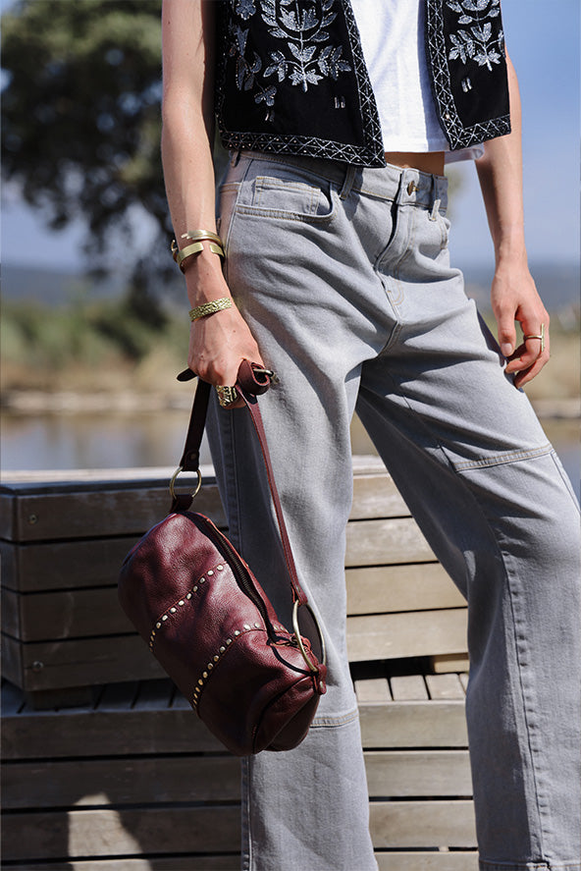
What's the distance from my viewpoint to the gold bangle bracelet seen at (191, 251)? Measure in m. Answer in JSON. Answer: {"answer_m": 1.76}
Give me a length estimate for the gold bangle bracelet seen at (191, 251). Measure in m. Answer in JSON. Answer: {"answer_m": 0.07}
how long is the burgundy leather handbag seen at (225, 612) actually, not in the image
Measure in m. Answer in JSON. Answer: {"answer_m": 0.48}
